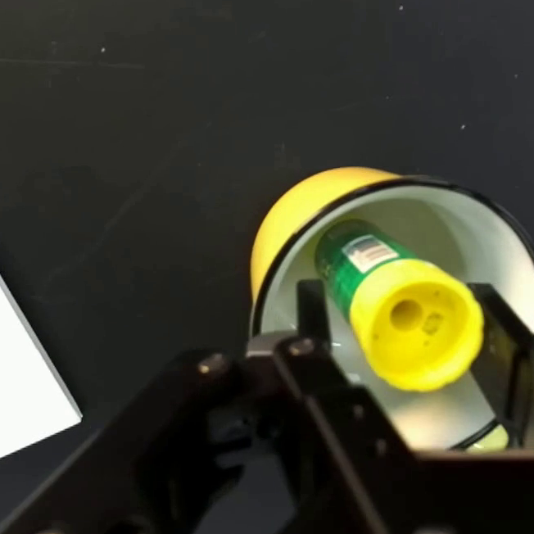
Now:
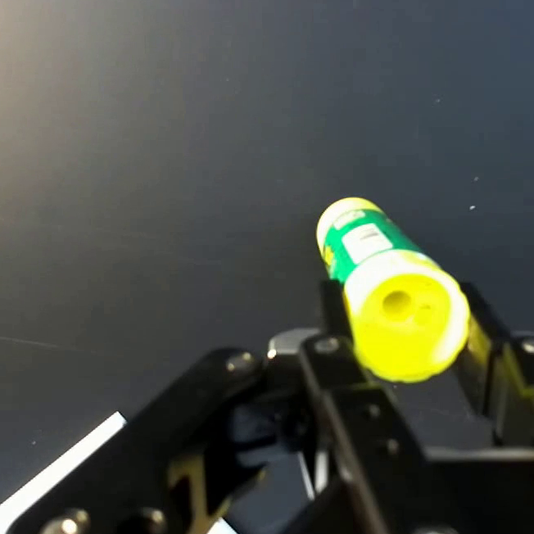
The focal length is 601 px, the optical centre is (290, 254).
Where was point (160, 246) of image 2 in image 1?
out of view
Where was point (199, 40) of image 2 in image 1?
out of view
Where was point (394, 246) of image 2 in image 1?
moved
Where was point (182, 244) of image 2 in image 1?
out of view
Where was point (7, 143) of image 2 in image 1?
out of view
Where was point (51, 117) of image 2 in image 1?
out of view
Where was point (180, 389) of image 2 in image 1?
on the gripper
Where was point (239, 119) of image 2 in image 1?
out of view
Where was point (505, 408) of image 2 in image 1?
on the gripper
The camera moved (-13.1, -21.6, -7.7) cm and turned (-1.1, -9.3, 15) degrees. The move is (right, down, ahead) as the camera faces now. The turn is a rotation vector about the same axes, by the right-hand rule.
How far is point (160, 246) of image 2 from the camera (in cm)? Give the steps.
Same point in image 1: out of view, so can't triangulate
Estimated depth ≈ 28.0 cm
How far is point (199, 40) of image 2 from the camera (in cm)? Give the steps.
Same point in image 1: out of view, so can't triangulate
Estimated depth ≈ 25.9 cm
